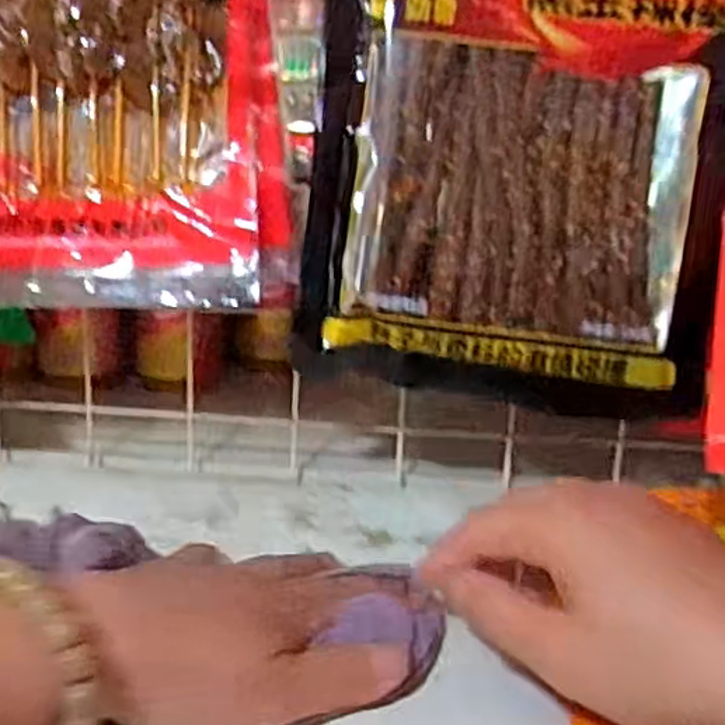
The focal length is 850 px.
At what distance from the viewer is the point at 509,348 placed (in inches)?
15.81

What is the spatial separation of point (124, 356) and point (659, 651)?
0.464 m

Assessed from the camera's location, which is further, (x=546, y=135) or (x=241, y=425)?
(x=241, y=425)

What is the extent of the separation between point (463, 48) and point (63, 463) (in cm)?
33.0

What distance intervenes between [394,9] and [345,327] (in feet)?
0.480

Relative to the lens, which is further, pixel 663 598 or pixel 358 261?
pixel 358 261

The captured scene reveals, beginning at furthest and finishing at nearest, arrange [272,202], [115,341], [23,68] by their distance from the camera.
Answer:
[115,341] > [272,202] > [23,68]

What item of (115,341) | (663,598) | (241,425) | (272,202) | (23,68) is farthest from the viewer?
(115,341)

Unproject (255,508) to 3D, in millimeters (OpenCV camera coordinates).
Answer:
(-59, 80, 468)

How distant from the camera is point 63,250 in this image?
1.266ft

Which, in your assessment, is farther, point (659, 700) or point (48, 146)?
point (48, 146)

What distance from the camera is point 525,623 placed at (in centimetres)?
30.0

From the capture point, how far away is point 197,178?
39.6 cm

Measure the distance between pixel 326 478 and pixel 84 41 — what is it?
0.912ft

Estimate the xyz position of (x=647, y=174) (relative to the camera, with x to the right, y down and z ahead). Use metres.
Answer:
(0.128, -0.086, 0.399)

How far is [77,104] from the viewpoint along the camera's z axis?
0.381 m

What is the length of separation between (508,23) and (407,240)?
0.106m

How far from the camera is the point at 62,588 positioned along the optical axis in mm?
252

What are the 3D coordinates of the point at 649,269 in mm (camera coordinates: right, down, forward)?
(133, -44, 411)

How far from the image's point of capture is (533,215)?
1.288 feet

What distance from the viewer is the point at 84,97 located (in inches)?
14.99

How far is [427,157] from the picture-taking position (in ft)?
1.277

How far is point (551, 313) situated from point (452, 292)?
0.047 meters
